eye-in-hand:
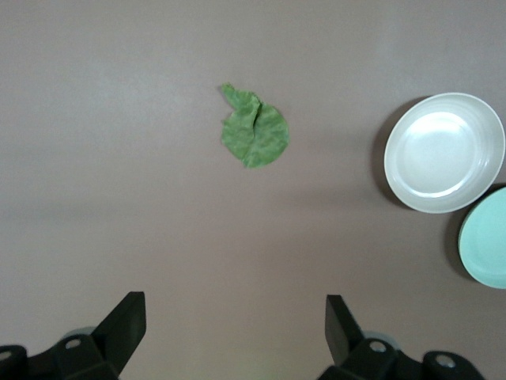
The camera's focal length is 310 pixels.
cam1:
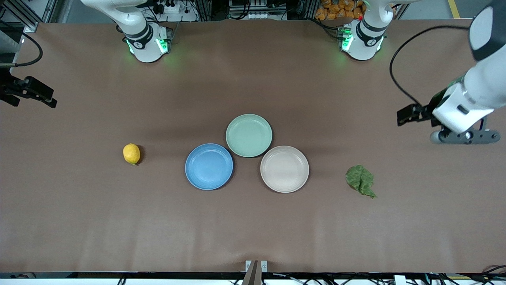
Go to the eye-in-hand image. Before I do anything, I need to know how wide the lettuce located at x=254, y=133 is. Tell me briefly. 0.107 m, roughly.
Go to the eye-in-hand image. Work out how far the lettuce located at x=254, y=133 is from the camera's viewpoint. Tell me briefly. 0.512 m, roughly.
